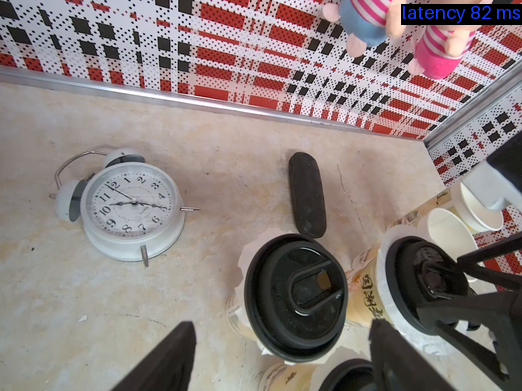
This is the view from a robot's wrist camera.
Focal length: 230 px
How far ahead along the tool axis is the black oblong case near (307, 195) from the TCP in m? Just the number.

0.310

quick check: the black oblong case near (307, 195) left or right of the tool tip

right

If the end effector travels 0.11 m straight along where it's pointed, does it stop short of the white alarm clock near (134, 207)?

yes

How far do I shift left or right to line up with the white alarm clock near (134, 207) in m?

left by 0.182

